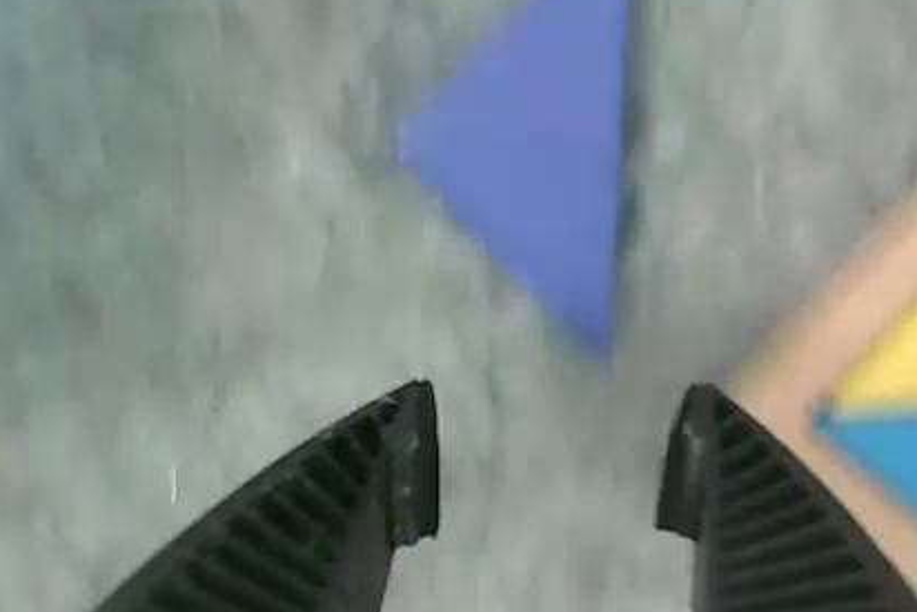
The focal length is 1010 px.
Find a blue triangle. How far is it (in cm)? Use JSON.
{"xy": [539, 156], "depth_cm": 17.0}
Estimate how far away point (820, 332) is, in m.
0.176
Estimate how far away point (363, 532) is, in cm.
10.3
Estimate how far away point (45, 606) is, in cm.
19.0
